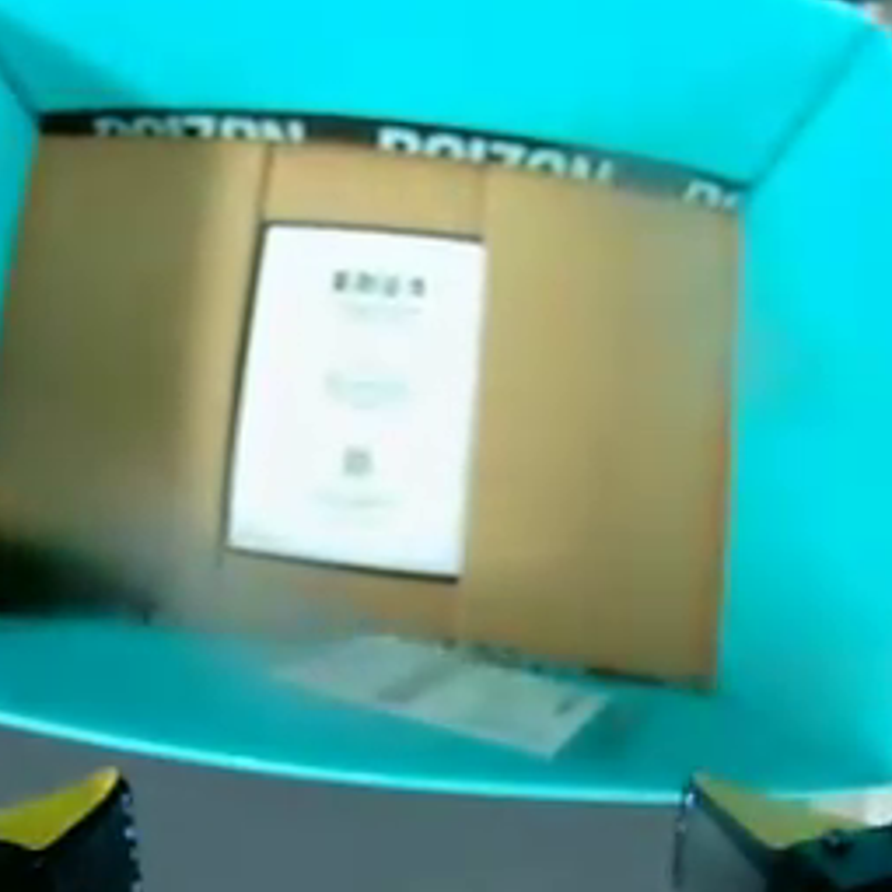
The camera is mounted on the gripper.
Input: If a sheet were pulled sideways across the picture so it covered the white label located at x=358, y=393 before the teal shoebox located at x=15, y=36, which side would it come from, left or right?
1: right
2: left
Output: 1: right
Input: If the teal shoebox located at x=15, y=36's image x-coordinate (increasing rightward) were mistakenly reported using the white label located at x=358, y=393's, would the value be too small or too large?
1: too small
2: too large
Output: 2: too large
